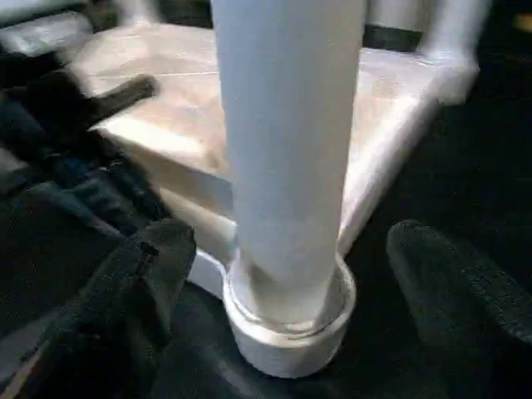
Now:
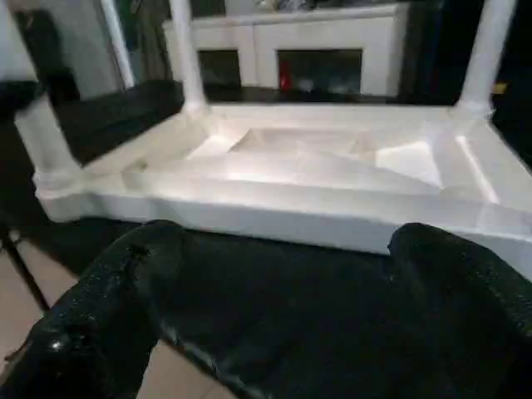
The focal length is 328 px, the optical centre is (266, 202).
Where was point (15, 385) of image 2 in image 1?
on the gripper
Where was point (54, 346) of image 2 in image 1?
on the gripper
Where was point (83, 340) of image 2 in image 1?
on the gripper
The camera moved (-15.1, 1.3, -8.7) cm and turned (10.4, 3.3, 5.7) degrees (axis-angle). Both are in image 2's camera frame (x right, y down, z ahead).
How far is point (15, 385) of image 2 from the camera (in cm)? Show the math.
Same point in image 1: it moves with the camera, so can't triangulate
Depth by eye ≈ 5.1 cm
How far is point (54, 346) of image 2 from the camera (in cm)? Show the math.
Same point in image 1: it moves with the camera, so can't triangulate
Depth by eye ≈ 5.4 cm
